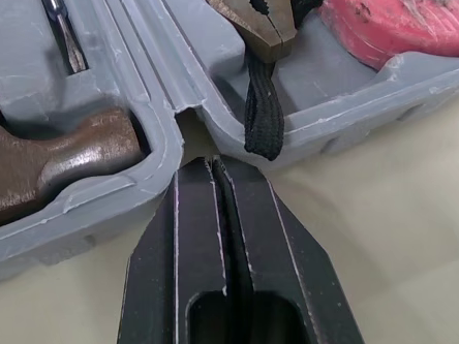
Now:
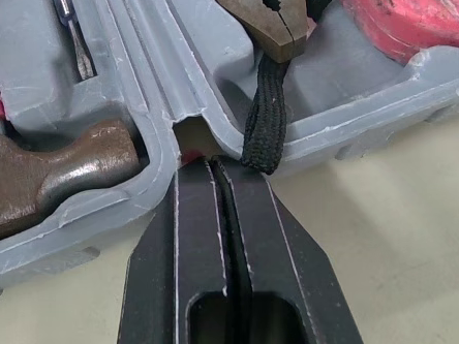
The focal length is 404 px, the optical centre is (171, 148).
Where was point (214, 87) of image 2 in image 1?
[211, 81]
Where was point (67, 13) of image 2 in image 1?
[56, 8]
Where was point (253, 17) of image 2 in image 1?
[244, 19]
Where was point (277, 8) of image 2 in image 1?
[266, 12]
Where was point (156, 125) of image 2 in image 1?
[158, 114]
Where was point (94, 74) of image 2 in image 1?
[86, 68]
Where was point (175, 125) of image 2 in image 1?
[176, 115]
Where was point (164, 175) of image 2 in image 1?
[170, 161]
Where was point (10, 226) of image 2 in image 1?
[8, 214]
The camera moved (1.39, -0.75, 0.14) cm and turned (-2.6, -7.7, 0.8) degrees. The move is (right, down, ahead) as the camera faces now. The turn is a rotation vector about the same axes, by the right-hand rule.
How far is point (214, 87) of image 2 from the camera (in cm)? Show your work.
Match in image 1: (211, 81)
Lens distortion: small
Without the rotation = (211, 81) rotated by (2.6, 7.7, -0.8) degrees = (266, 59)
Disparity in x = 266 - 214 = 52 px
Pixels from centre = 266 - 171 = 95 px
Depth = (focal length × move right - pixels from centre × move ahead) / disparity = (404 × 1.39 - 95 × 0.14) / 52 = (561.56 - 13.3) / 52 = 548.26 / 52 = 10.5 cm
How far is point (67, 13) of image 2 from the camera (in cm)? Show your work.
Match in image 1: (56, 8)
Lens distortion: small
Without the rotation = (56, 8) rotated by (2.6, 7.7, -0.8) degrees = (109, -7)
Disparity in x = 109 - 67 = 42 px
Pixels from centre = 109 - 171 = -62 px
Depth = (focal length × move right - pixels from centre × move ahead) / disparity = (404 × 1.39 - (-62) × 0.14) / 42 = (561.56 - (-8.68)) / 42 = 570.24 / 42 = 13.6 cm
